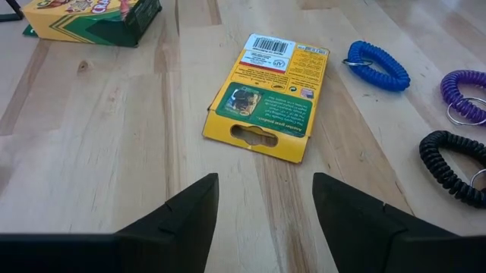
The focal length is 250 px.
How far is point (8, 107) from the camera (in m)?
0.182
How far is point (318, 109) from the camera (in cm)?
18.4
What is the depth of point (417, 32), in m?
0.244
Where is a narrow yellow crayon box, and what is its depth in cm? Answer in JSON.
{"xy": [263, 105], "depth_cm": 17.2}
